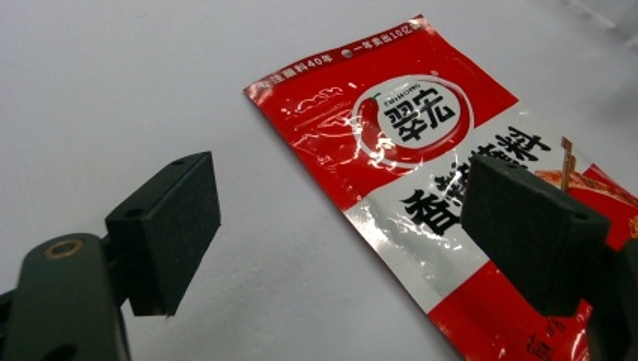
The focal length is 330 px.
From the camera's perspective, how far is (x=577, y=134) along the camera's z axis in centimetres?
22.1

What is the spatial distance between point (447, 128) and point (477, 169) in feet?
0.35

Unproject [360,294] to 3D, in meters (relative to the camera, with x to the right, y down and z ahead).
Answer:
(0.019, 0.051, 0.147)

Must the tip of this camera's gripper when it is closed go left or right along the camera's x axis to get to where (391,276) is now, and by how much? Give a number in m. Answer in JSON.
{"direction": "right", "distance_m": 0.029}

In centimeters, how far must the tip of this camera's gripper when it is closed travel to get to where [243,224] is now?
7.0

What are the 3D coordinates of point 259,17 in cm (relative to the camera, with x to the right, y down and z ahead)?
(-4.5, -12.3, 24.4)

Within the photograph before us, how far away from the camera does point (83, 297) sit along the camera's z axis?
55mm

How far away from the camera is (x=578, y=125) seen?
0.23m

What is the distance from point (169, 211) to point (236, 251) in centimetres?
7.9

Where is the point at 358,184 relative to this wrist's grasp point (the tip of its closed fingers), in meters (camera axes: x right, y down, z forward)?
(0.016, 0.006, 0.065)

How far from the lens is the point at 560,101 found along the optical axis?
9.32 inches

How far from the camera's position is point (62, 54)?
0.662ft

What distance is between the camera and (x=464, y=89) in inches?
8.63

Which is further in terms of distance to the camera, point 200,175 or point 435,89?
point 435,89

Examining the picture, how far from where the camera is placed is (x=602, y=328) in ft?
0.21

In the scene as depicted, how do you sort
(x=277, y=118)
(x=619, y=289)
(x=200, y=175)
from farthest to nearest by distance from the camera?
1. (x=277, y=118)
2. (x=200, y=175)
3. (x=619, y=289)

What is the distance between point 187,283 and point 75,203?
109 mm

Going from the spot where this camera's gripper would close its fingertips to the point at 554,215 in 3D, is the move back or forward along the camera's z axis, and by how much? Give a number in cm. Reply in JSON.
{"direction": "back", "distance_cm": 3.5}

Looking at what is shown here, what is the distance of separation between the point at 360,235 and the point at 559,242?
9.7 centimetres

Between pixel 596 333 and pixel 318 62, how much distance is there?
0.20 metres

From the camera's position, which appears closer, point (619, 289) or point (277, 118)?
point (619, 289)

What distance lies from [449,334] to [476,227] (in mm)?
64

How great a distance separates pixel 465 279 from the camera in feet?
0.47

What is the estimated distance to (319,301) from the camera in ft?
0.47

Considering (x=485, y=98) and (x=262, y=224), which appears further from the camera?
(x=485, y=98)

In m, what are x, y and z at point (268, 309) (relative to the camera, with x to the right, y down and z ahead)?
(-0.022, 0.055, 0.139)

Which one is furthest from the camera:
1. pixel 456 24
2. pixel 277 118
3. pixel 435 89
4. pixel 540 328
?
pixel 456 24
